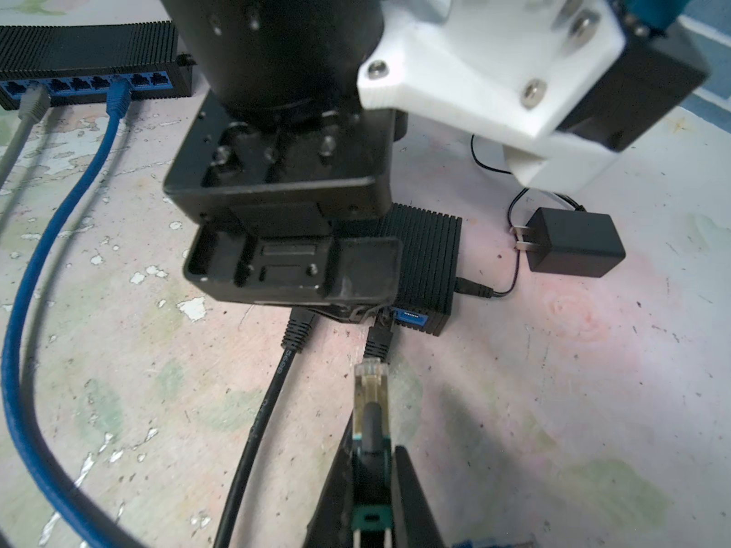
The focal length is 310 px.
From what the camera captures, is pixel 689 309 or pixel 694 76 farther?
pixel 689 309

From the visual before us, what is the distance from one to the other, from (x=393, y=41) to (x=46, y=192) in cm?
26.6

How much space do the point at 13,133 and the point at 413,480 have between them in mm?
332

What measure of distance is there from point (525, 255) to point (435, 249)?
82 millimetres

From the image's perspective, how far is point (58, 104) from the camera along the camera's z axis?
0.263 metres

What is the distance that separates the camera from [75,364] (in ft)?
0.538

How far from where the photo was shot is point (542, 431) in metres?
0.162

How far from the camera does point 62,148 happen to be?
0.241 metres

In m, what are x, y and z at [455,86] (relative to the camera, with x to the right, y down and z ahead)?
(0.024, -0.046, 0.082)

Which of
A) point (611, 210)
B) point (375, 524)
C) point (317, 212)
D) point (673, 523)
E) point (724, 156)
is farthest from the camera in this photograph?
point (724, 156)

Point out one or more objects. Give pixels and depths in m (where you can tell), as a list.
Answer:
- grey cable (33,102)
- blue cable (118,97)
- black power adapter (574,245): 0.194 m
- long black switch (79,47): 0.260 m
- free blue port (414,318): 0.172 m

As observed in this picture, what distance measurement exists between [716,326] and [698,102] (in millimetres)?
284

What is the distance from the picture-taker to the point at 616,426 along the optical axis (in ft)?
0.542

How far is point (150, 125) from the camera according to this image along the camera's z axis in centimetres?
26.0

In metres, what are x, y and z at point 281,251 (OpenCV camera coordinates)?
(-0.026, -0.006, 0.096)

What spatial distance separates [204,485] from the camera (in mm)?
141

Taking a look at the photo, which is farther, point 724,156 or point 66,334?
point 724,156

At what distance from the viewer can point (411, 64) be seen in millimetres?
80
